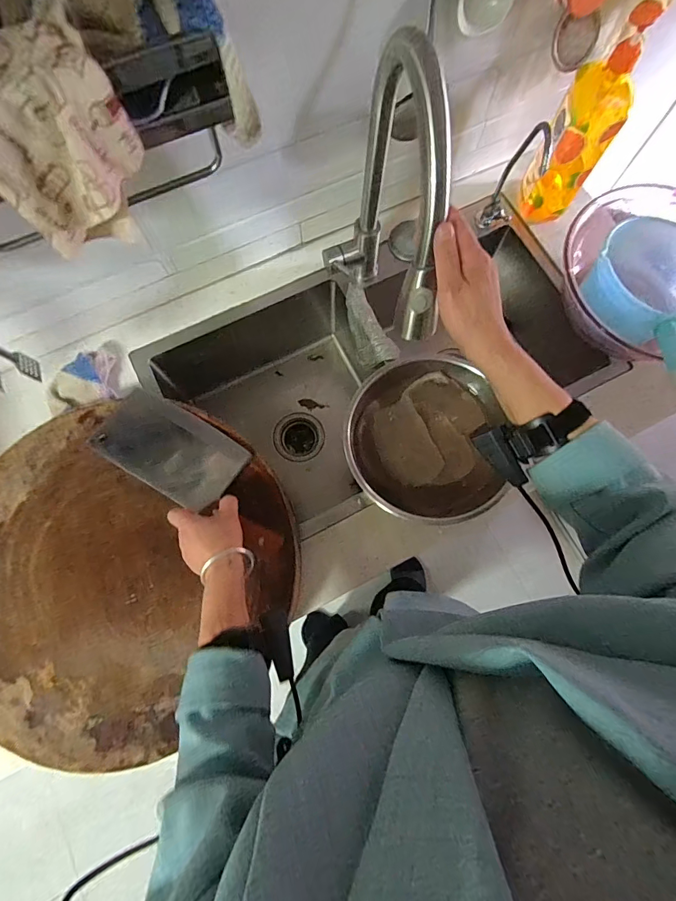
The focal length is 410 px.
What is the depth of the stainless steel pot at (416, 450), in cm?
61.5
